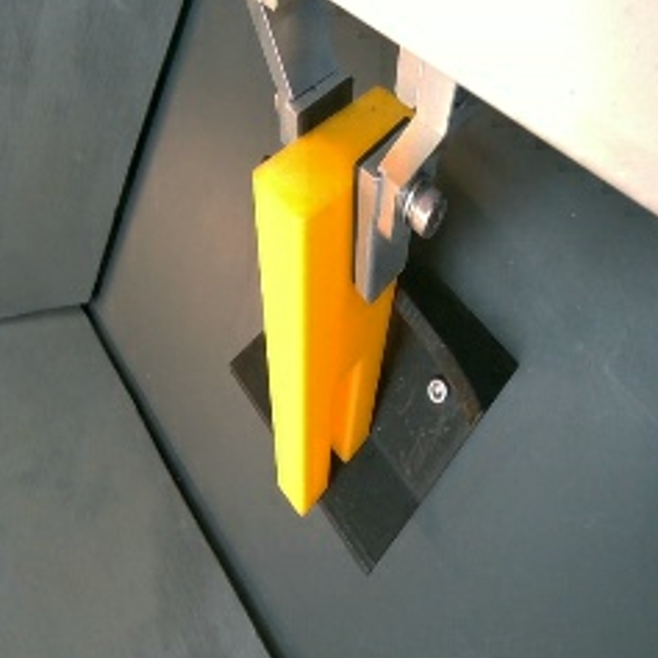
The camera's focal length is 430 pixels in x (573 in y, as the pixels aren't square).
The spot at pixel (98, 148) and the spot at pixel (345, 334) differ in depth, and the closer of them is the spot at pixel (345, 334).
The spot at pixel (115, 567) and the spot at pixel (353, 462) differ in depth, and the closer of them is the spot at pixel (353, 462).
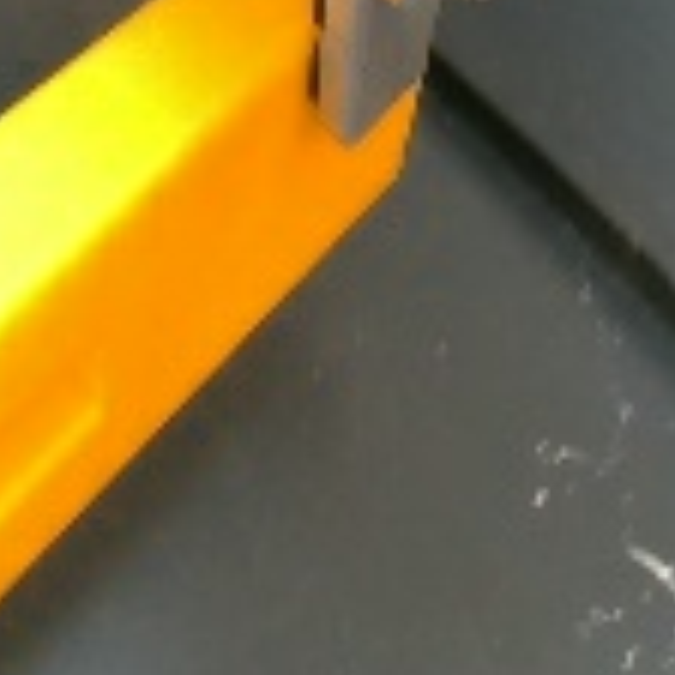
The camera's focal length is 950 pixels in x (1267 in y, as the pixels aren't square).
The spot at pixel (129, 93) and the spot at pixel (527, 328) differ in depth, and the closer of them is the spot at pixel (129, 93).
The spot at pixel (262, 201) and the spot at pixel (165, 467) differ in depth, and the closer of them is the spot at pixel (262, 201).
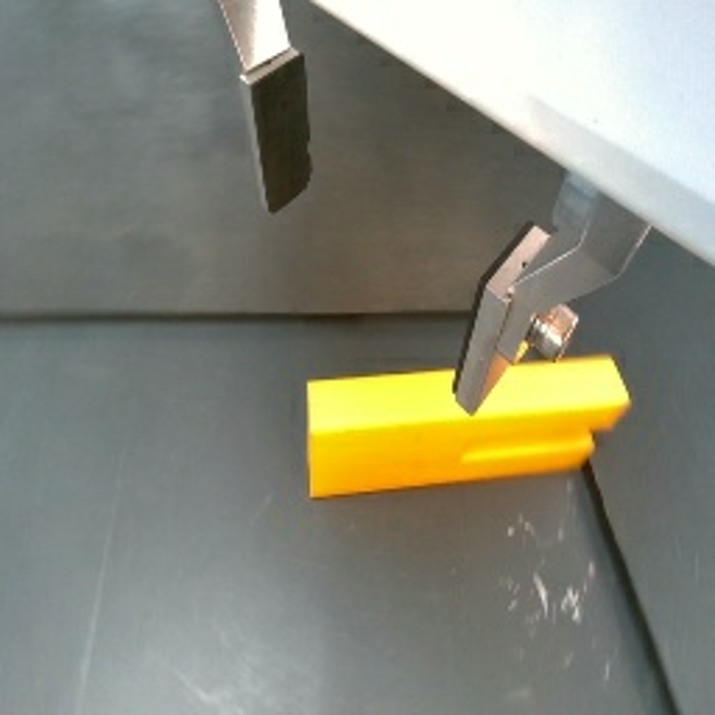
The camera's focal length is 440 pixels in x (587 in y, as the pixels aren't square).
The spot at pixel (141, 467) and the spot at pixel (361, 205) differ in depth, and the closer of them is the spot at pixel (141, 467).
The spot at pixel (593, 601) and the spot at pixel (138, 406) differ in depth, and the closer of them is the spot at pixel (593, 601).
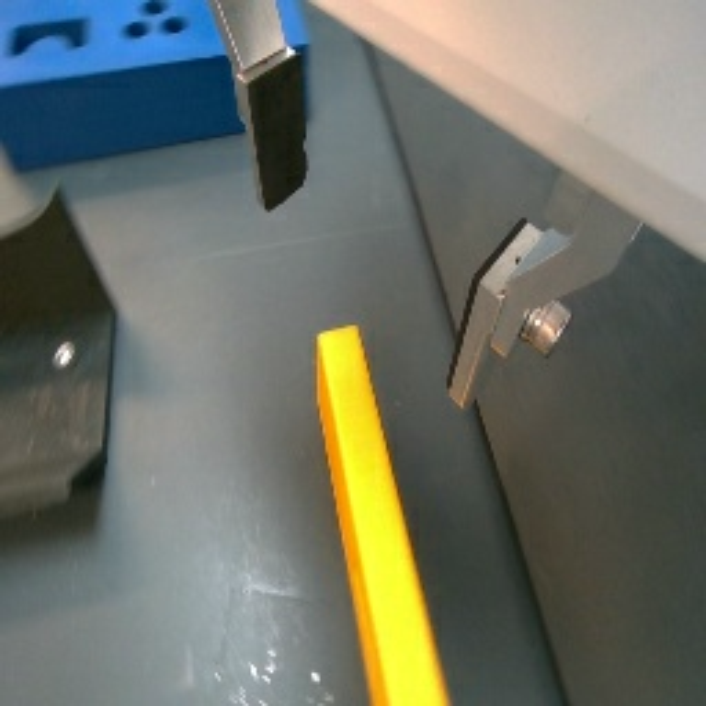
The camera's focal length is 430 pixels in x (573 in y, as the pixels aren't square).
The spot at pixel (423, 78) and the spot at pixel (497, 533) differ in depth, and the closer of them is the spot at pixel (497, 533).
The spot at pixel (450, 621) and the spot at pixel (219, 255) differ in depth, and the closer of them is the spot at pixel (450, 621).
